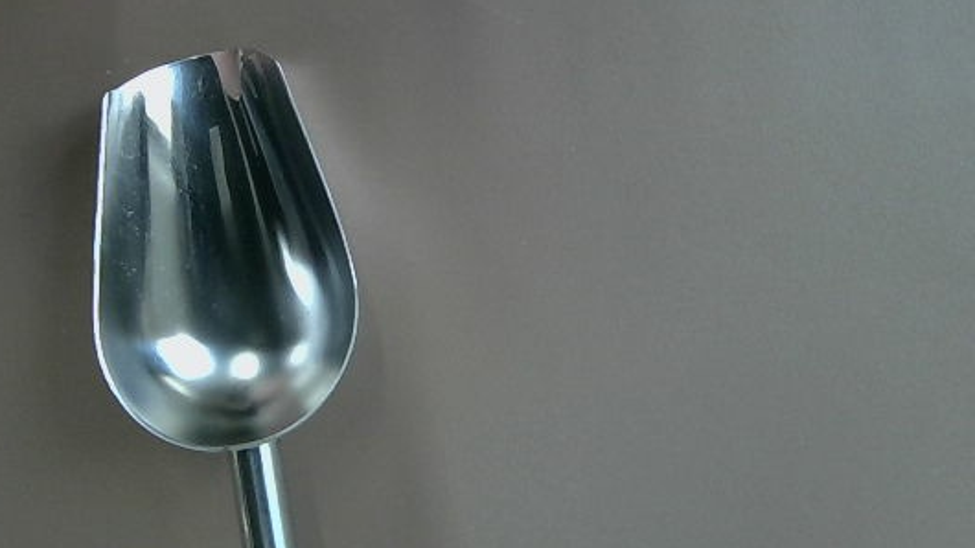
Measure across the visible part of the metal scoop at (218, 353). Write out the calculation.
Physical size ≈ 9.1 cm
Edge pixels: (98, 353), (348, 353)
Apparent size = 348 - 98 = 250 px
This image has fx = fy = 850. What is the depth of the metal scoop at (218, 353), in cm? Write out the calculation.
Depth = focal length · physical size / apparent size = 850 · 9.1 / 250 = 30.9 cm
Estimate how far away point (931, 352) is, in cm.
31.2
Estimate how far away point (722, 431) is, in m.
0.322
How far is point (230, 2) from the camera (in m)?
0.332
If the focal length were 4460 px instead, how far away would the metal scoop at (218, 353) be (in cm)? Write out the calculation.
Depth = focal length · physical size / apparent size = 4460 · 9.1 / 250 = 162.3 cm
